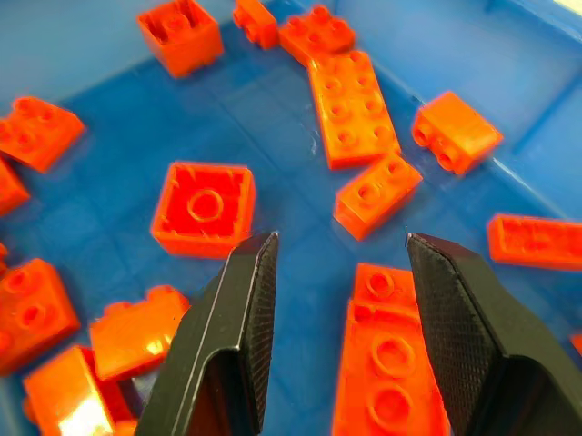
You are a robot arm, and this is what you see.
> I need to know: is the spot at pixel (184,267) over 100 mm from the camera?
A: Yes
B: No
A
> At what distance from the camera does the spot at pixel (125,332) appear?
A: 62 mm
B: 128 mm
B
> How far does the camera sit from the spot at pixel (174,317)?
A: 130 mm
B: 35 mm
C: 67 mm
A
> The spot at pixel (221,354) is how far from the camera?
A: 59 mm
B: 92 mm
A
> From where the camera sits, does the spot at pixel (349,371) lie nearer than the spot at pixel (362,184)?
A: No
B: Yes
B
